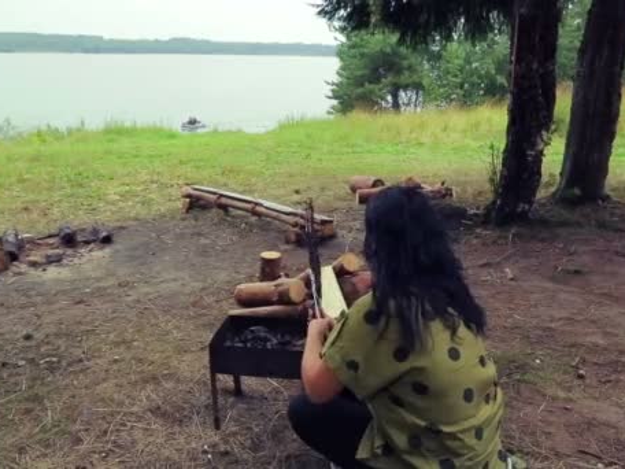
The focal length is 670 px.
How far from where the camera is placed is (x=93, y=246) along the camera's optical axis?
5432 mm

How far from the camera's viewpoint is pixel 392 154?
391 inches

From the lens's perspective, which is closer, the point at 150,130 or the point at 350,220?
the point at 350,220

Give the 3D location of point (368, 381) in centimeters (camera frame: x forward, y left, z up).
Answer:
(169, -14, -37)

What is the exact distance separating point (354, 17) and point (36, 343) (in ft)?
15.1

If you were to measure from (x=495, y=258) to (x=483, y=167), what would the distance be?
153 inches

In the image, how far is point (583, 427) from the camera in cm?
269

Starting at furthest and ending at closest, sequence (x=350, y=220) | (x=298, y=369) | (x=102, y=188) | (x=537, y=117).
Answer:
1. (x=102, y=188)
2. (x=350, y=220)
3. (x=537, y=117)
4. (x=298, y=369)

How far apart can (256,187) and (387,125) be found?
16.6 ft

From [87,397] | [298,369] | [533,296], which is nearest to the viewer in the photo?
[298,369]

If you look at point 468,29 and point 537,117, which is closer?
point 537,117

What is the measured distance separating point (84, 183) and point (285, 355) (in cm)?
616

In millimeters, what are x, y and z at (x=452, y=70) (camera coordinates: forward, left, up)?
(26867, -5706, 6650)

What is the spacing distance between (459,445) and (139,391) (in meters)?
1.84

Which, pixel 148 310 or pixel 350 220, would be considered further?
pixel 350 220

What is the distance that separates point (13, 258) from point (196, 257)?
53.1 inches

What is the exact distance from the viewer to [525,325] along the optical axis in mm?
3647

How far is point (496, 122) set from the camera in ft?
37.7

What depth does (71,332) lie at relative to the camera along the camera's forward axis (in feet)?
12.4

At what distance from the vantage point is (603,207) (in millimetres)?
5740

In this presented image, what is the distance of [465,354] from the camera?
5.54 feet

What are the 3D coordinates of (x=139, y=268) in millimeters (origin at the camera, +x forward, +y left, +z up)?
(4881, 1259, -244)

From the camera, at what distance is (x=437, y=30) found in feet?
22.9
